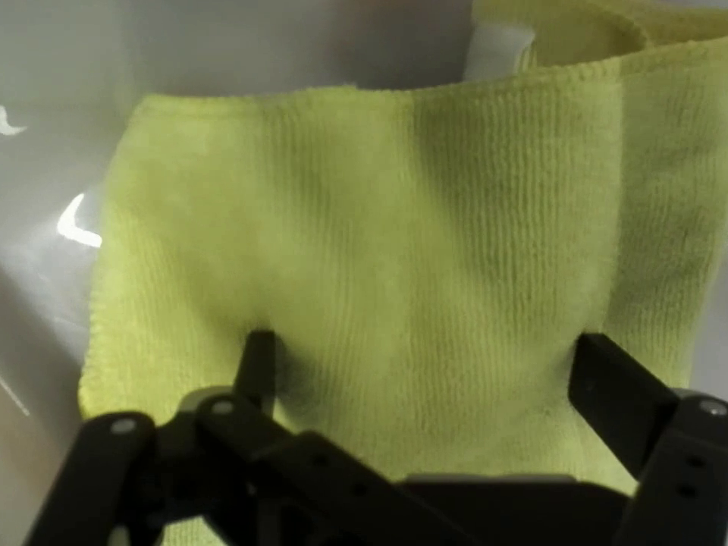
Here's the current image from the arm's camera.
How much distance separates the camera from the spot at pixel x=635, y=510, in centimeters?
Roughly 8.0 centimeters from the viewpoint.
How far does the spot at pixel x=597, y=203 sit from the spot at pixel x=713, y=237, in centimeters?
They're about 3.8 centimeters apart.
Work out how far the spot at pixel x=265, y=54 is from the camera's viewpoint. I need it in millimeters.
Looks like 158 millimeters.
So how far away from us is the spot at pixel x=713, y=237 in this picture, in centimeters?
Around 15.7 centimeters.
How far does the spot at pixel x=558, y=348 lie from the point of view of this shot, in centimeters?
Roughly 15.8 centimeters.
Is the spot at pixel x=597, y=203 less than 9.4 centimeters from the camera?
no
